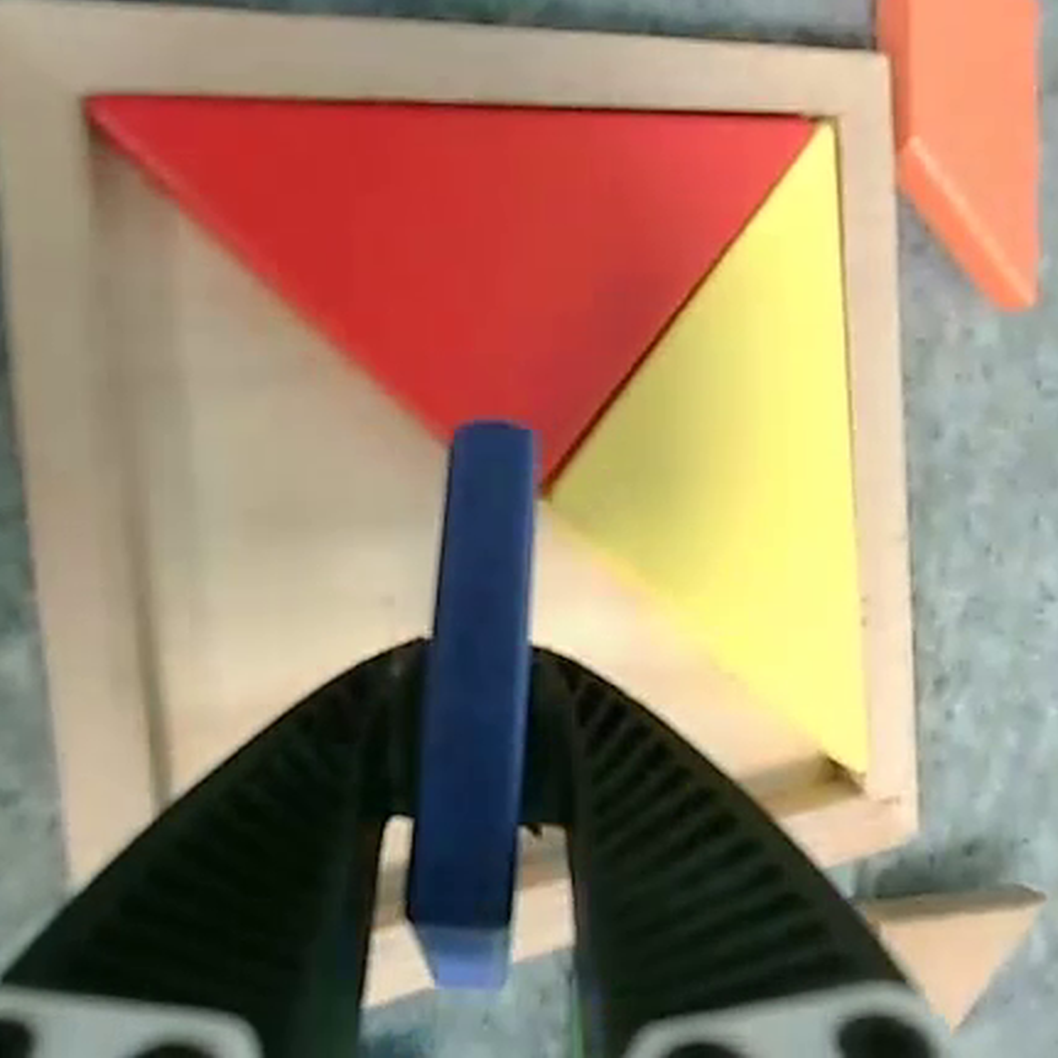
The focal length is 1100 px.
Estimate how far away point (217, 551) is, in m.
0.137
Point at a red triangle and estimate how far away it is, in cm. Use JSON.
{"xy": [494, 258], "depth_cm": 14.1}
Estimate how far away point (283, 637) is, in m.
0.140
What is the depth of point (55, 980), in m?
0.077
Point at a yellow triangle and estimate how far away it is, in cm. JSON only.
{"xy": [713, 474], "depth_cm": 15.6}
